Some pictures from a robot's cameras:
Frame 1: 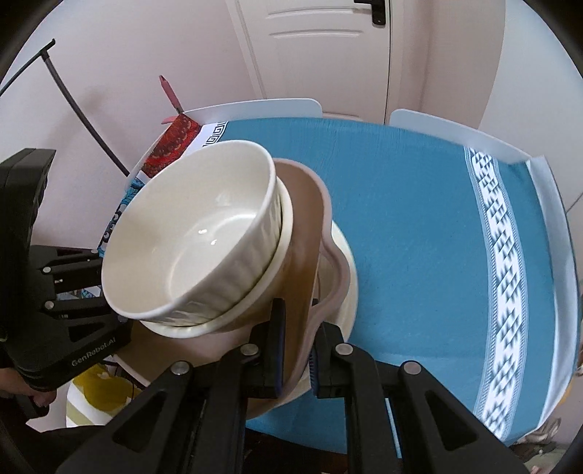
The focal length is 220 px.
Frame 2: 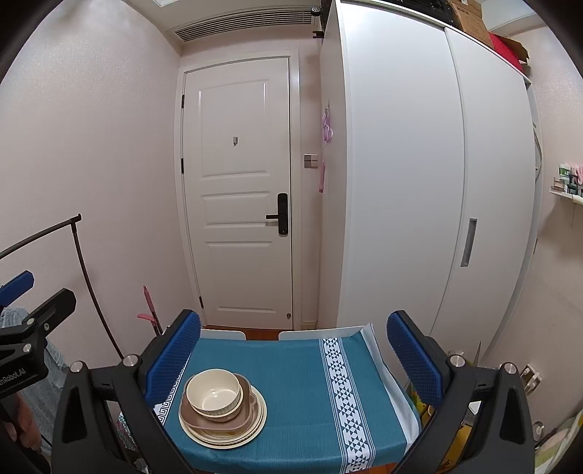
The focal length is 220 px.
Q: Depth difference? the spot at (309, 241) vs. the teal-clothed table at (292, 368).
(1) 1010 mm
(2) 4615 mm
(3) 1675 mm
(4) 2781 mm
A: (1) 1010 mm
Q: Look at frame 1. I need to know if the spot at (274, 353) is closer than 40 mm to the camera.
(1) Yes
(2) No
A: (2) No
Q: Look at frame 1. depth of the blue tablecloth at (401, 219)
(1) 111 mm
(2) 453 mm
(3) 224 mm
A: (3) 224 mm
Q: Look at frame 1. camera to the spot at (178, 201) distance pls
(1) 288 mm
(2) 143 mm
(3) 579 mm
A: (2) 143 mm
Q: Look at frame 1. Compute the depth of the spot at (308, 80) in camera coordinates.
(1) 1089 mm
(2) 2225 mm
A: (1) 1089 mm
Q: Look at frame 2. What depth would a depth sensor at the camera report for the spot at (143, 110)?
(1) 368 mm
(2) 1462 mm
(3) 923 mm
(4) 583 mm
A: (3) 923 mm
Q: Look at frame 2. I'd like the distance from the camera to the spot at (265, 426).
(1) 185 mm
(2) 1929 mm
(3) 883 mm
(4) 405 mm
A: (4) 405 mm
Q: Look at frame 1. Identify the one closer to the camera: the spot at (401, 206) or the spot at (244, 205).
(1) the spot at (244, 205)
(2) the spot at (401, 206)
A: (1) the spot at (244, 205)
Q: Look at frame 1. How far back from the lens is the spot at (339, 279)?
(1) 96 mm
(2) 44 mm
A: (1) 96 mm
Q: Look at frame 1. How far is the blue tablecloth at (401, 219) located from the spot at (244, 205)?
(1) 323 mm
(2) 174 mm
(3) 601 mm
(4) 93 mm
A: (2) 174 mm
